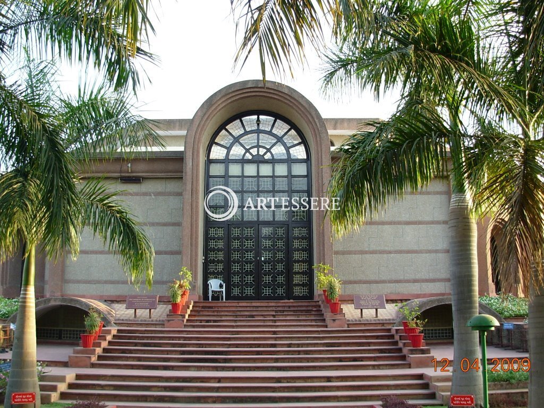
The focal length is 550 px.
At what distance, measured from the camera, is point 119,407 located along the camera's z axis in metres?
9.79

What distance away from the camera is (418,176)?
297 inches

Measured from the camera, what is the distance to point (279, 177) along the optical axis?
59.3 ft

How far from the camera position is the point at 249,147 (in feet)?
60.1

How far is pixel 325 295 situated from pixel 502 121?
849 centimetres

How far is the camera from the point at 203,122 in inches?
665

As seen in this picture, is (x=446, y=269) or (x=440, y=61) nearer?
(x=440, y=61)

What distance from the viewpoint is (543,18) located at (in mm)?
5742

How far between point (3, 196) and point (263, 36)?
528 centimetres

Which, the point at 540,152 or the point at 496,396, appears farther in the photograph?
the point at 496,396

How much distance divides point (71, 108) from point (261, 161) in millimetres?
9255

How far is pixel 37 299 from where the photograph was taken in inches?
583

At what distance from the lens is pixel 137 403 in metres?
10.2

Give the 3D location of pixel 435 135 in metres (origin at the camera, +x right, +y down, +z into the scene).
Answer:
(2.10, -0.88, 7.09)

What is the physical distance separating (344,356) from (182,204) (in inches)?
281

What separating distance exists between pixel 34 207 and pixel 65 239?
153cm

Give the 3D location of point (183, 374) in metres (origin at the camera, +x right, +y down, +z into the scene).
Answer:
(-1.81, 3.46, 11.22)

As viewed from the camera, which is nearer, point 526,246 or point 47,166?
point 526,246

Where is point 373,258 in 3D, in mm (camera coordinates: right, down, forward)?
(3167, 1721, 17281)

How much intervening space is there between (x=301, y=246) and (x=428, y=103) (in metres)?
9.99

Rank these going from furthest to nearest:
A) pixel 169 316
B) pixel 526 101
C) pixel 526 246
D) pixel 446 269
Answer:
pixel 446 269 → pixel 169 316 → pixel 526 101 → pixel 526 246

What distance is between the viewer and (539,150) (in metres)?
6.08

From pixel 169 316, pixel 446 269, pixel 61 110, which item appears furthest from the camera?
pixel 446 269
